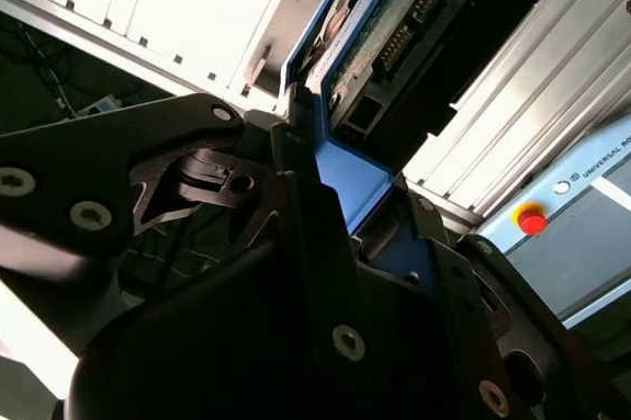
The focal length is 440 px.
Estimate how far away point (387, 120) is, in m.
0.129
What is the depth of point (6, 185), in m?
0.066
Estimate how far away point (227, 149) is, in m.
0.110
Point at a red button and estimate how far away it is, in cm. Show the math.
Position in the image: (530, 220)
Opposite edges: (522, 211), (541, 231)
Span in pixels = √((541 - 522)² + (231 - 211)²) = 28 px
Real span ≈ 3.0 cm
Depth = focal length × real span / span in pixels = 440 × 3.0 / 28 = 47.1 cm
